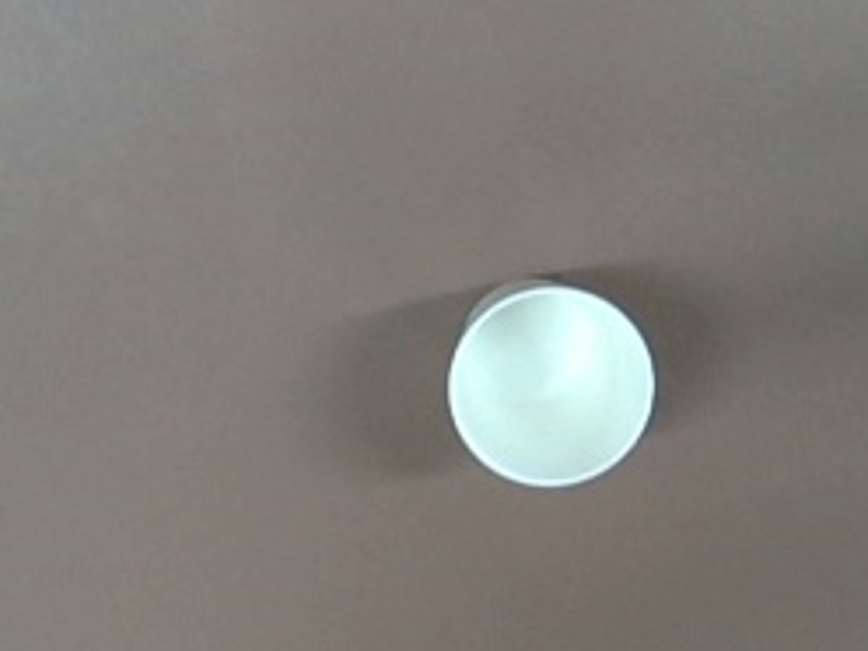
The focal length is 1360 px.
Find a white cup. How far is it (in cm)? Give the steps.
Position in the image: (547, 365)
Endpoints: (449, 383), (652, 383)
Span in the image = 652 - 449 = 203 px
Real span ≈ 7.7 cm
Depth = focal length × real span / span in the image = 1360 × 7.7 / 203 = 51.6 cm
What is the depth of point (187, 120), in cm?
58.0
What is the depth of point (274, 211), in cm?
58.6
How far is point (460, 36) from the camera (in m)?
0.57
